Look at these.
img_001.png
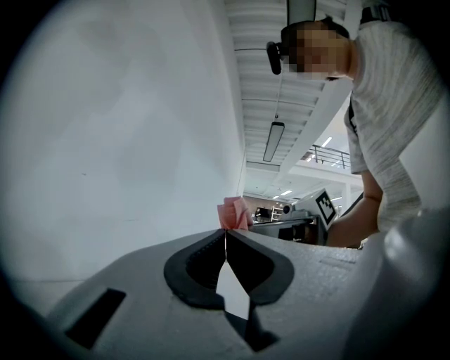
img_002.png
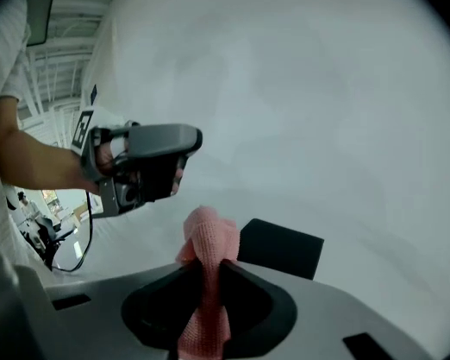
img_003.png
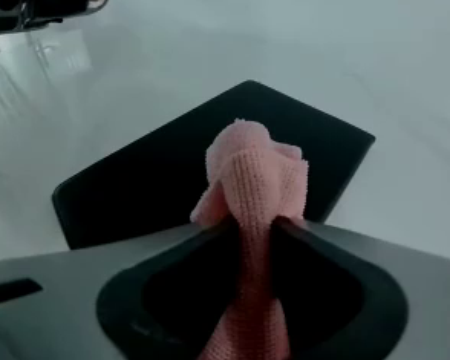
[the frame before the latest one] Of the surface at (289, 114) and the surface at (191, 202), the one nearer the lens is the surface at (289, 114).
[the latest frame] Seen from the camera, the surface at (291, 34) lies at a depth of 12.4 inches.
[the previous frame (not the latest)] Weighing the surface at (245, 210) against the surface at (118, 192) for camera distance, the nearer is the surface at (118, 192).
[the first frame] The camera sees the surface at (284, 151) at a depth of 85.3 inches.
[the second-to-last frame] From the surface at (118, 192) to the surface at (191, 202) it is 15.0 inches.
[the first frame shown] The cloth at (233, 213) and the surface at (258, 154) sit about 105.7 inches from each other.
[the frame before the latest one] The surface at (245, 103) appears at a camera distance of 13.7 inches.
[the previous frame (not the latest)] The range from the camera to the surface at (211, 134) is 16.9 inches.
